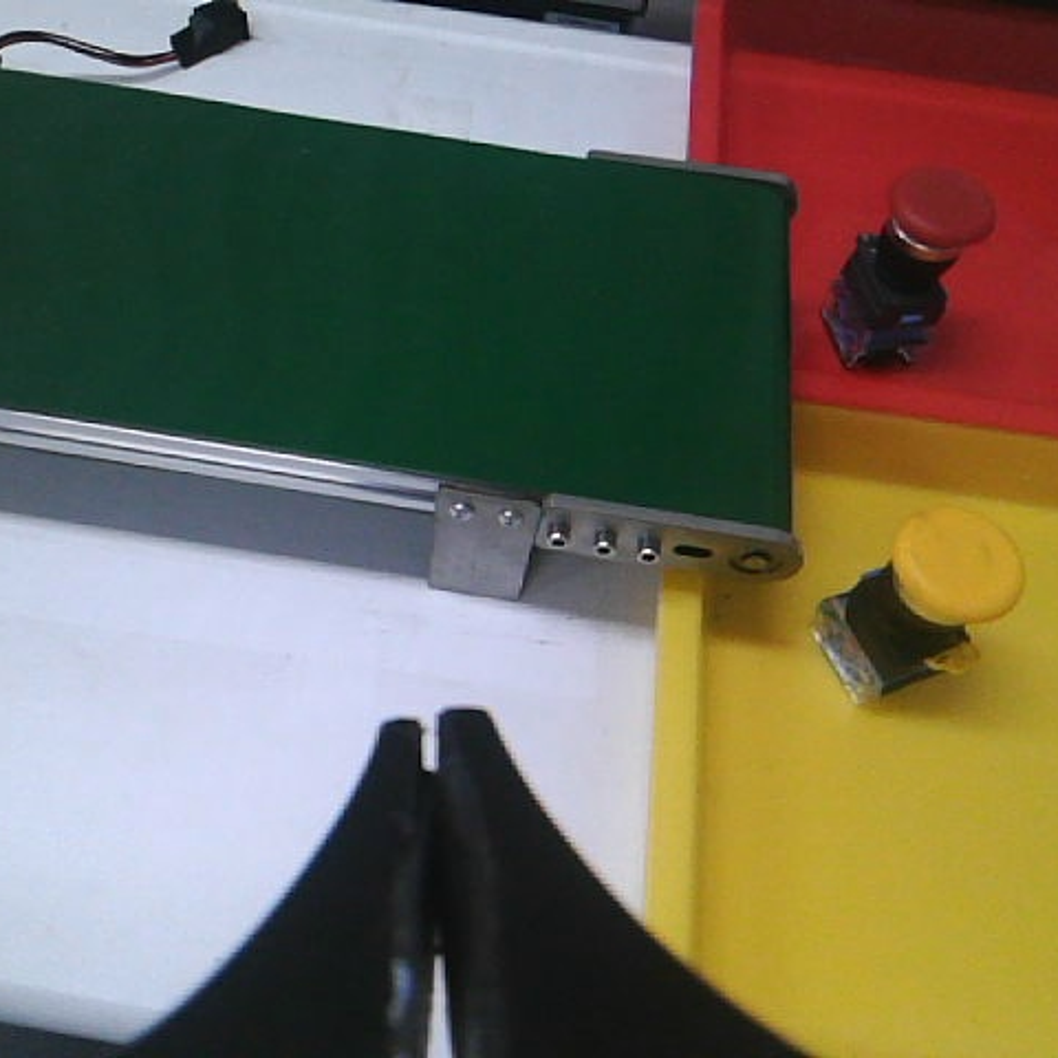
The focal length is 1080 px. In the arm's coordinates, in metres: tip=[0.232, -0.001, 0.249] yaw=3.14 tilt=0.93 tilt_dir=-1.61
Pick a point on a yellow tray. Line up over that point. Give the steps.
Yellow tray: at (902, 876)
Going straight down, the gripper lands at: (414, 1056)
Offset right in the picture: about 0.156 m
Offset up in the picture: about 0.050 m
Picture right, in the arm's axes = (cos(yaw), sin(yaw)) = (cos(3.14), sin(3.14)) = (-1.000, 0.002)
Picture up, in the arm's axes = (-sin(yaw), cos(yaw)) = (-0.002, -1.000)
Move = offset right * picture right + offset up * picture up = 0.156 * (-1.000, 0.002) + 0.050 * (-0.002, -1.000) = (-0.156, -0.050) m
Goal = tip + move = (0.232, -0.001) + (-0.156, -0.050) = (0.076, -0.051) m
Distance to move = sqrt((-0.156)^2 + (-0.050)^2) = 0.164 m
Already lined up (within 0.02 m)? 0.164 >= 0.02, so no
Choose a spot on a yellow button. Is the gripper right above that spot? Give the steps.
Yellow button: at (955, 563)
Going straight down, the gripper lands at: (414, 1056)
Offset right in the picture: about 0.160 m
Offset up in the picture: about 0.122 m
Picture right, in the arm's axes = (cos(yaw), sin(yaw)) = (cos(3.14), sin(3.14)) = (-1.000, 0.002)
Picture up, in the arm's axes = (-sin(yaw), cos(yaw)) = (-0.002, -1.000)
Move = offset right * picture right + offset up * picture up = 0.160 * (-1.000, 0.002) + 0.122 * (-0.002, -1.000) = (-0.160, -0.122) m
Goal = tip + move = (0.232, -0.001) + (-0.160, -0.122) = (0.072, -0.123) m
Distance to move = sqrt((-0.160)^2 + (-0.122)^2) = 0.201 m
Lined up (within 0.02 m)? 0.201 >= 0.02, so no
